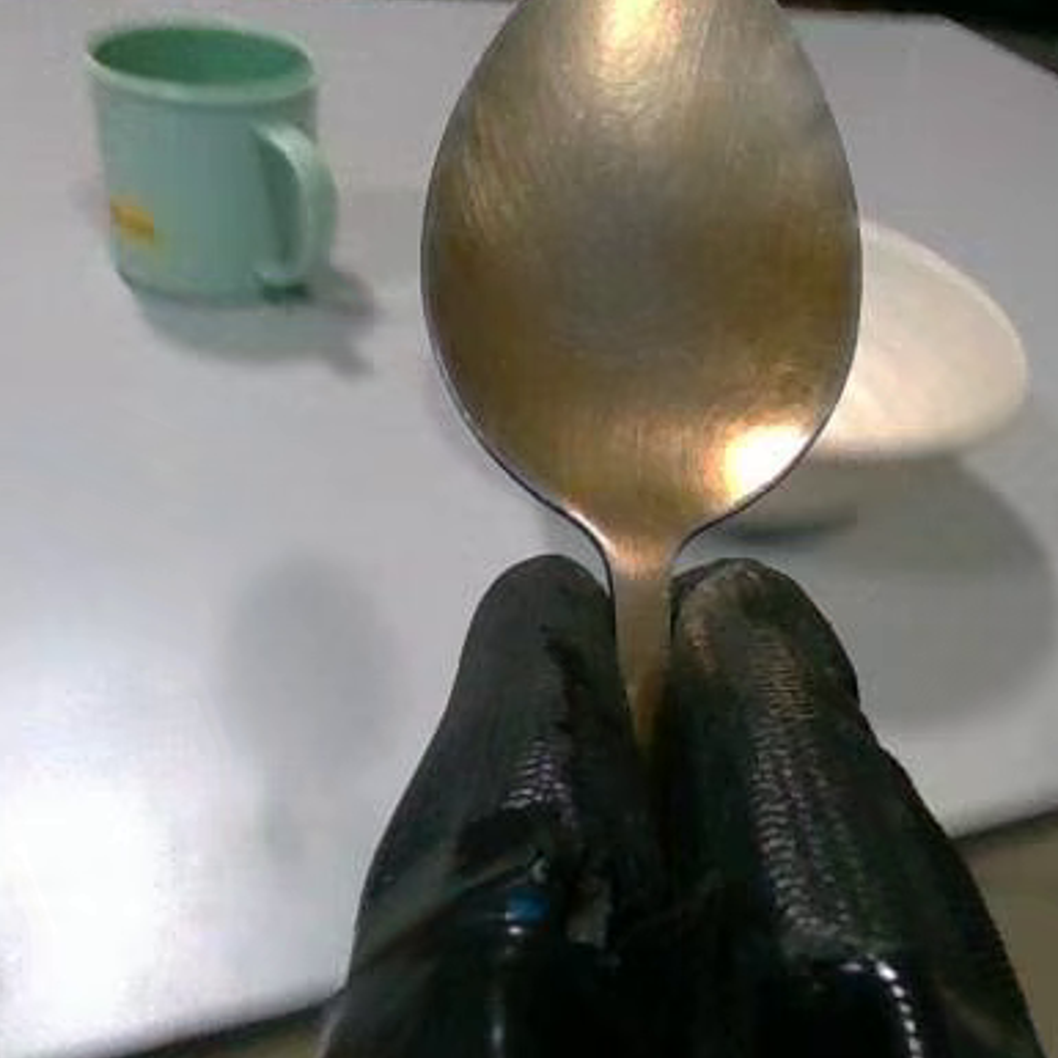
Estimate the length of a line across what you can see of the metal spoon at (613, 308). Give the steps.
Real size ≈ 4.8 cm
Endpoints: (461, 408), (844, 159)
Size in pixels = √((844 - 461)² + (408 - 159)²) = 457 px
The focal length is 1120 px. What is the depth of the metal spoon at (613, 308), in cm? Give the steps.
Depth = focal length × real size / size in pixels = 1120 × 4.8 / 457 = 11.8 cm
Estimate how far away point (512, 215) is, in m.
0.12
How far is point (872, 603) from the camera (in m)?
0.33
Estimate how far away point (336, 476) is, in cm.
34.5
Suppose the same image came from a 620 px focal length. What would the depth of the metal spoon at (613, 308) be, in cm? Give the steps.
Depth = focal length × real size / size in pixels = 620 × 4.8 / 457 = 6.5 cm
